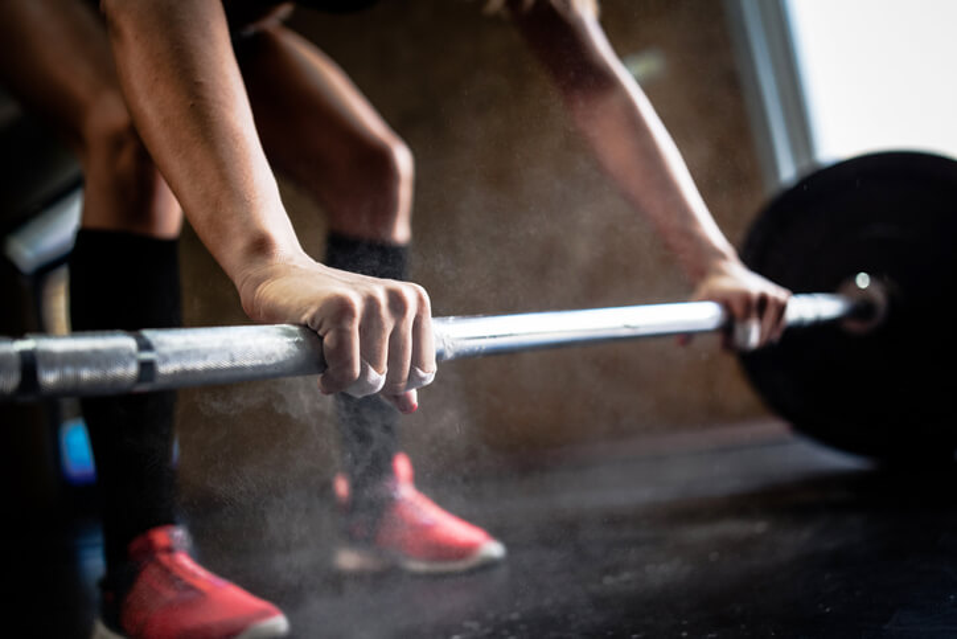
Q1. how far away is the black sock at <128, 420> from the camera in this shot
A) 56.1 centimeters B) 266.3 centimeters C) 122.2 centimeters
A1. C) 122.2 centimeters

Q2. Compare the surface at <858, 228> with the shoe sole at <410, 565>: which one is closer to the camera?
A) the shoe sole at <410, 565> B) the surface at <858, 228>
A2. A) the shoe sole at <410, 565>

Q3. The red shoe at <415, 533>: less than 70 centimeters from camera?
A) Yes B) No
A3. B) No

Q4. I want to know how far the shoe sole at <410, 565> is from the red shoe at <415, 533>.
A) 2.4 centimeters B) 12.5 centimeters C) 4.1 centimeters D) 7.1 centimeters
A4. C) 4.1 centimeters

